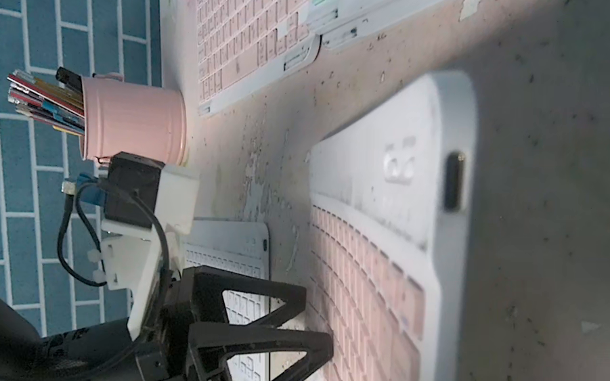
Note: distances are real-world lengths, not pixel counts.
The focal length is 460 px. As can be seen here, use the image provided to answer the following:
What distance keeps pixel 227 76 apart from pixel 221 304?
229 mm

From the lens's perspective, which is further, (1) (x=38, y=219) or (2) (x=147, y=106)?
(1) (x=38, y=219)

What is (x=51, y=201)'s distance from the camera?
2.180 feet

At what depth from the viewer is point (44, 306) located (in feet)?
2.129

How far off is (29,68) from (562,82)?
2.251 ft

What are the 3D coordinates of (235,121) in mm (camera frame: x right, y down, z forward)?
(-65, -56, 449)

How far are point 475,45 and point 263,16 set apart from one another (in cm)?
22.0

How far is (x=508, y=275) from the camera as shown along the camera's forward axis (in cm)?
18.8

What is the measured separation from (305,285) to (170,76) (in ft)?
1.364

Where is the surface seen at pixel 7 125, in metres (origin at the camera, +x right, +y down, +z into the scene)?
(-0.406, -0.077, 0.645)

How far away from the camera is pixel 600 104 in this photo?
0.165 m

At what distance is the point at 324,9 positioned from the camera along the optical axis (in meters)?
0.313

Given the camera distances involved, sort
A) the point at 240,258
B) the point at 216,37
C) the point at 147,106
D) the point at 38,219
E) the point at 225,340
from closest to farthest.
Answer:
the point at 225,340 → the point at 240,258 → the point at 216,37 → the point at 147,106 → the point at 38,219

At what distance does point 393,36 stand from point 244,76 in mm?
190

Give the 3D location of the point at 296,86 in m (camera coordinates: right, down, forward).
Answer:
(-0.006, -0.066, 0.350)

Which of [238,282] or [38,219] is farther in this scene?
[38,219]

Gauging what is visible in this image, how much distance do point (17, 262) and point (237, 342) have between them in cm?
56.2

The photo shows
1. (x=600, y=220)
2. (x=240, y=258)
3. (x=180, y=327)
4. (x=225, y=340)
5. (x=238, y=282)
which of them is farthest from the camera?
(x=240, y=258)

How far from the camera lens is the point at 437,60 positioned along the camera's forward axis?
23.1 cm

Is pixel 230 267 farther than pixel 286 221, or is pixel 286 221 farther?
pixel 230 267

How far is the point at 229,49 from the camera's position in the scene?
0.453 m

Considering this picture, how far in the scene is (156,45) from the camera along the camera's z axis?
2.470 feet

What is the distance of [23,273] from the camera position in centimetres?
63.9
